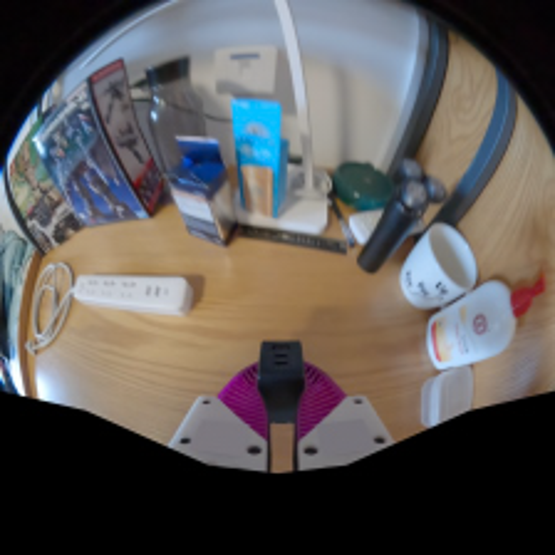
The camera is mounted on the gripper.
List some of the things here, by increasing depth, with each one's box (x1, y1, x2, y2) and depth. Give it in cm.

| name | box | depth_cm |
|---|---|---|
| black electric shaver | [357, 159, 446, 273] | 14.4 |
| light blue box | [230, 99, 290, 218] | 17.1 |
| white power strip | [74, 275, 193, 315] | 23.3 |
| white mug | [399, 223, 478, 310] | 23.6 |
| white desk lamp | [275, 0, 332, 203] | 28.1 |
| black ruler | [238, 225, 347, 255] | 30.3 |

